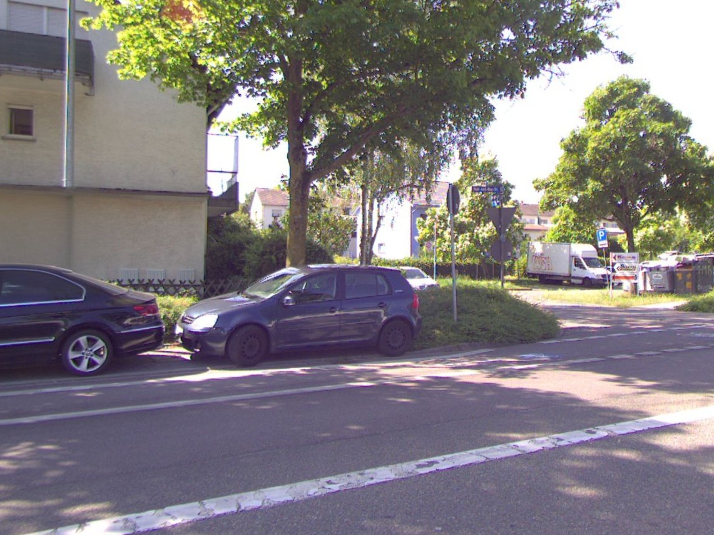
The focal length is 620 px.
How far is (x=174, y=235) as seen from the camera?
1831cm

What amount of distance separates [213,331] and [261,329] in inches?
27.7

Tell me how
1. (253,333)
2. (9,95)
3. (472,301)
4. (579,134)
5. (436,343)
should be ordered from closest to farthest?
(253,333) → (436,343) → (472,301) → (9,95) → (579,134)

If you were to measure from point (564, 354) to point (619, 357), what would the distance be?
93 cm

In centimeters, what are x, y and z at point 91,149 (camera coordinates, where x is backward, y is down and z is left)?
(-1750, -319, 742)

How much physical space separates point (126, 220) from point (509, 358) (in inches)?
497

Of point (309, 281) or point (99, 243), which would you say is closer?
point (309, 281)

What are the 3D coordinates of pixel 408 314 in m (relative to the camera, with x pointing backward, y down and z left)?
(-10.82, 0.80, -0.91)

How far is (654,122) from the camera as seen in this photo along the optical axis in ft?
81.2

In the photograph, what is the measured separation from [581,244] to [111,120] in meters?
35.6

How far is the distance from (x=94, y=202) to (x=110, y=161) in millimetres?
1174

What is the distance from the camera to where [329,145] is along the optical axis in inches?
539

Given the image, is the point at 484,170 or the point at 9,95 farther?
the point at 484,170

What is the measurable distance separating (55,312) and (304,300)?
350 cm

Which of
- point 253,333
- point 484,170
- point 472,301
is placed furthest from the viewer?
point 484,170

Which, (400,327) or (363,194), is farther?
(363,194)

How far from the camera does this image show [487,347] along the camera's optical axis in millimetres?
10711

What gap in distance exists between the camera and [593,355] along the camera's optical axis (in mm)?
9349

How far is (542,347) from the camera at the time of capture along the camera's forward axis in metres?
10.6

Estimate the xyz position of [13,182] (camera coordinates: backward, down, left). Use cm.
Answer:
(-1585, -206, 864)

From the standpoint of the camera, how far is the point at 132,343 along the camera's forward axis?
8.85m

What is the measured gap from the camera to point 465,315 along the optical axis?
12.4 metres

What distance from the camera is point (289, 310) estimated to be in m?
9.68
